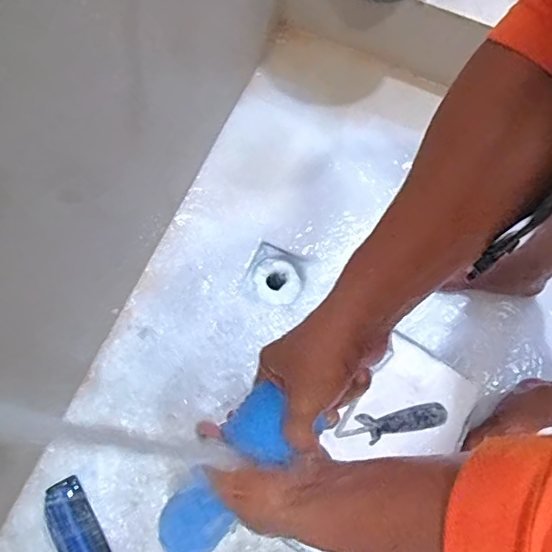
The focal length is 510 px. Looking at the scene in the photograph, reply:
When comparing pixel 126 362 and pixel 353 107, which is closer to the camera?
pixel 126 362

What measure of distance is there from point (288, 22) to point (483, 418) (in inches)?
33.17

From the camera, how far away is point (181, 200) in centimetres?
95.0

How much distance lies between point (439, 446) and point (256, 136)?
0.652 meters

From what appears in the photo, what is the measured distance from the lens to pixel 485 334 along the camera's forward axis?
896 mm

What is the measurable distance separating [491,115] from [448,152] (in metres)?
0.032

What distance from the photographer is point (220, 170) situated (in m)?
0.975

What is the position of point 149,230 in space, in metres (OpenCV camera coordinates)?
(-0.238, -0.086, 0.969)

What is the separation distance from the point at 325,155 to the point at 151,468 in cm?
65.1

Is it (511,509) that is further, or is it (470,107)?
(470,107)

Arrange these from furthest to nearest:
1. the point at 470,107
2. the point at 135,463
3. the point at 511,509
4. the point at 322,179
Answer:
1. the point at 322,179
2. the point at 135,463
3. the point at 470,107
4. the point at 511,509

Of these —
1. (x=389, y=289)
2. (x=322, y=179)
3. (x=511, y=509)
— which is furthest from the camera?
(x=322, y=179)

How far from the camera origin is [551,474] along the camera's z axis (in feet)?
0.843

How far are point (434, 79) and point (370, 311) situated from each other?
0.900 m

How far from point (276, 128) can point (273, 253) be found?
10.65 inches

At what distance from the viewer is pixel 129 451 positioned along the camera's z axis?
2.646 feet

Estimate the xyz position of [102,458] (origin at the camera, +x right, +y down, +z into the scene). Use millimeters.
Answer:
(-269, 283, 796)

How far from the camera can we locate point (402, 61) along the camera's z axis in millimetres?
1095

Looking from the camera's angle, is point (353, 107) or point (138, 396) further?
point (353, 107)

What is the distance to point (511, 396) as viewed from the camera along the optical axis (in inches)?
31.97

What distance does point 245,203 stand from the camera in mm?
957

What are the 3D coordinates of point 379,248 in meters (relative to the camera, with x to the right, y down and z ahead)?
(0.069, -0.018, 0.345)

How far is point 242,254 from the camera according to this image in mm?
930
